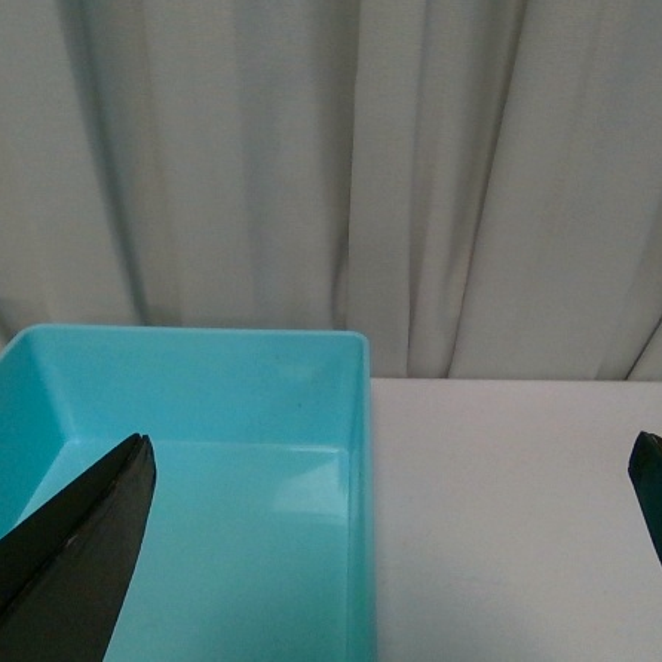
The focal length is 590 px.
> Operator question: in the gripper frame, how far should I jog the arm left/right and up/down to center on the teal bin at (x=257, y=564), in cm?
left: 5 cm and down: 25 cm
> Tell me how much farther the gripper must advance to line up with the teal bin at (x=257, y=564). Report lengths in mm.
165 mm
